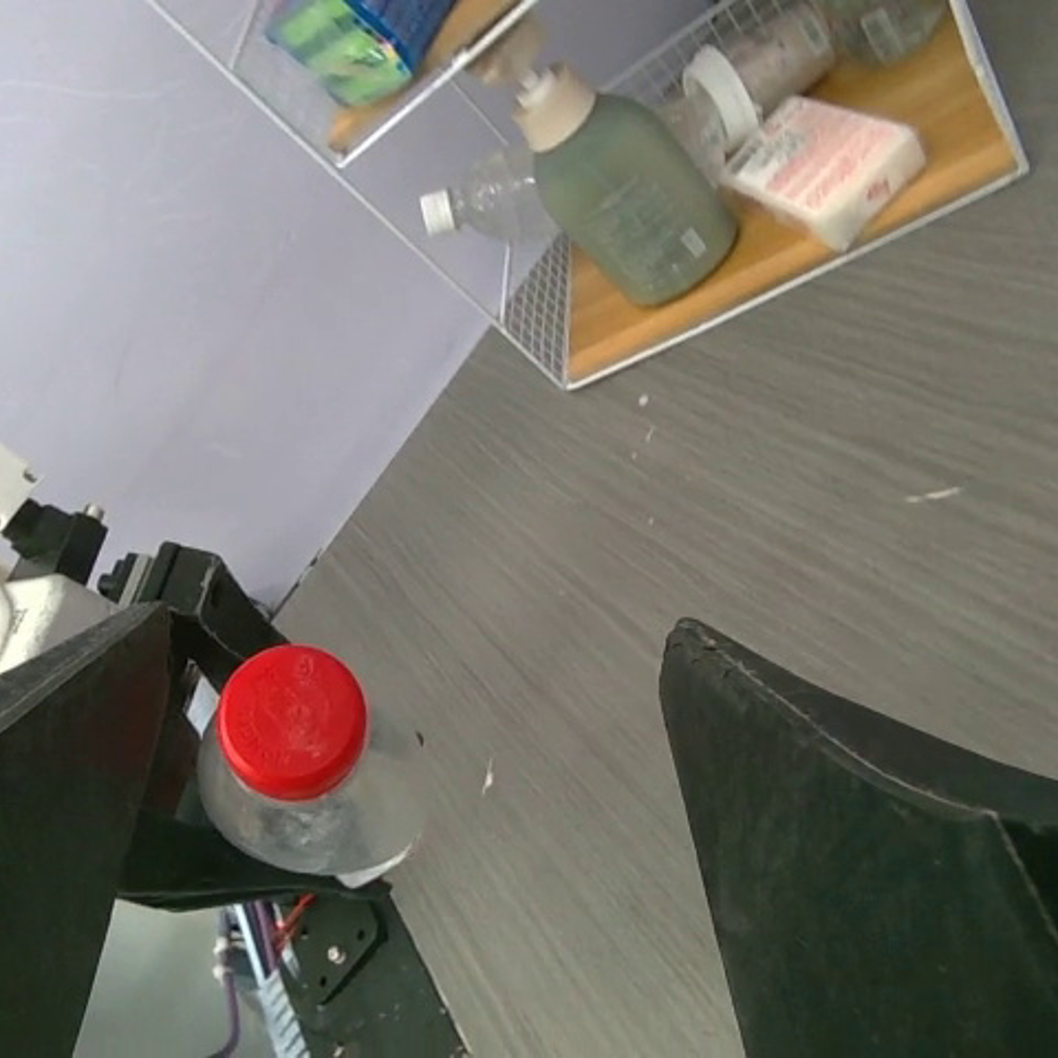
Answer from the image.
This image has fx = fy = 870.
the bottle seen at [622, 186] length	16.7 centimeters
